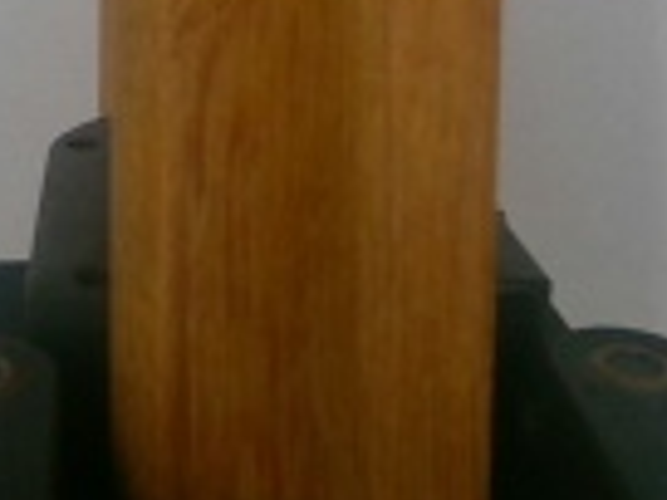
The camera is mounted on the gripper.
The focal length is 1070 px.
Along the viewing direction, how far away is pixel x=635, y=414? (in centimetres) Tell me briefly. I'd estimate 7.5 cm.
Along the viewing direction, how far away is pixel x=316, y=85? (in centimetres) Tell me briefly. I'd estimate 6.7 cm.
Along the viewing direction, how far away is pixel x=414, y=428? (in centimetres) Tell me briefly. I'd estimate 7.2 cm.
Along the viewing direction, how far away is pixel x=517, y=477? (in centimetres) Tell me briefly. I'd estimate 8.2 cm.
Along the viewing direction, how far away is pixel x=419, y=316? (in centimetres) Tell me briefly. I'd estimate 7.0 cm.
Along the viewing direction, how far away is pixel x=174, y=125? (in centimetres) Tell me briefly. I'd estimate 6.6 cm.
